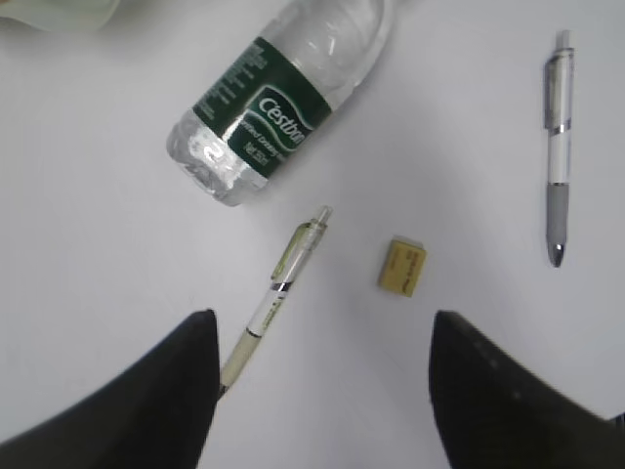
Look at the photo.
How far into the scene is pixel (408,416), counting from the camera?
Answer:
about 12.9 inches
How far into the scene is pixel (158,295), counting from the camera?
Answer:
about 12.3 inches
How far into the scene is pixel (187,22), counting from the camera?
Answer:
about 11.4 inches
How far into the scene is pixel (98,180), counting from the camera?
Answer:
about 11.9 inches
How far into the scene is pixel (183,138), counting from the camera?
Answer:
about 9.9 inches
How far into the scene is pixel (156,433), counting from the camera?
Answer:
about 3.1 inches
